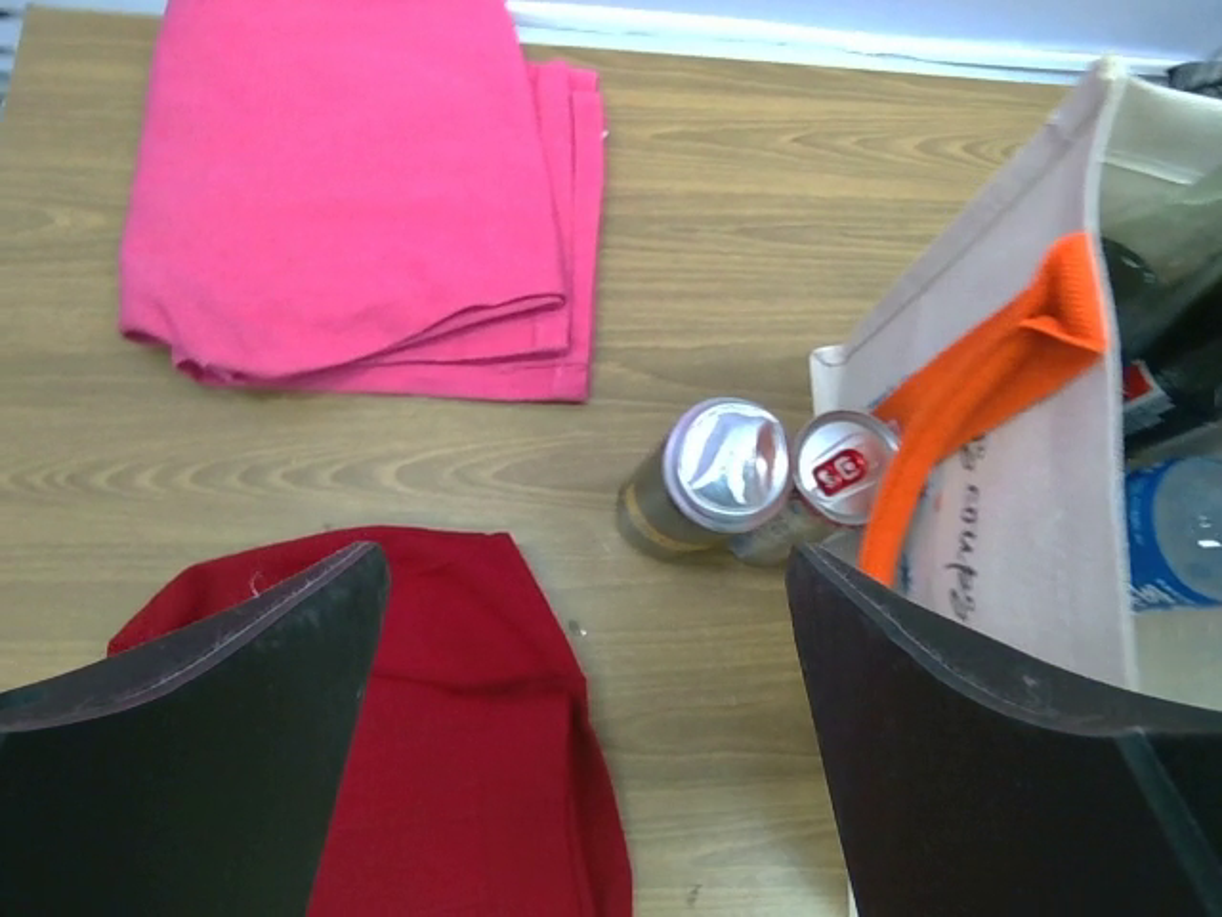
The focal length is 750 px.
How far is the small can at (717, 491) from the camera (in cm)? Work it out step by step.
True size ≈ 5.1 cm
Edges: (660, 443), (758, 526)
Size in the image = √((758 − 660)² + (526 − 443)²) = 128 px
Distance from the camera = focal length × true size / size in the image = 750 × 5.1 / 128 = 29.9 cm
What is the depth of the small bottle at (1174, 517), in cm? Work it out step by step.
True size ≈ 5.9 cm
Edges: (1174, 461), (1174, 606)
Size in the image = 606 − 461 = 145 px
Distance from the camera = focal length × true size / size in the image = 750 × 5.9 / 145 = 30.5 cm
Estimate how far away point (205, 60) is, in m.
0.45
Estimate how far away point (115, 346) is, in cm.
43.5
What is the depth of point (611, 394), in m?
0.46
